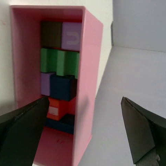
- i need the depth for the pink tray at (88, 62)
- Relative to the camera, the pink tray at (88, 62) sits at a depth of 5.3 in.
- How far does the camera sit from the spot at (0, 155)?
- The distance from the camera to the spot at (0, 155) is 2.9 in.
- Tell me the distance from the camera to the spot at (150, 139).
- The z-distance from the camera to the spot at (150, 139) is 3.0 in.
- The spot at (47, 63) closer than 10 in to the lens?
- Yep
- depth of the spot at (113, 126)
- The camera's distance to the spot at (113, 126) comes out to 19.0 in.
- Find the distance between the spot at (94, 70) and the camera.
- In this image, the depth of the spot at (94, 70) is roughly 6.5 in.
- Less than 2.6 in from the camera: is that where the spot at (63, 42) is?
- Nope
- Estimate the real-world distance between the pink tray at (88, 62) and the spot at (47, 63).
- The segment joining the pink tray at (88, 62) and the spot at (47, 63) has a length of 2.3 in.
